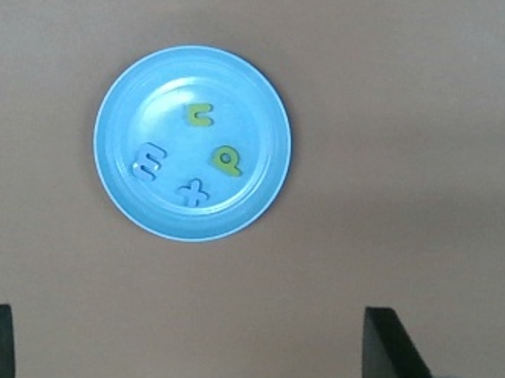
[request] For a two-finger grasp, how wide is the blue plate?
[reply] 0.199 m.
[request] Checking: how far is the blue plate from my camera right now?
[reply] 0.618 m.
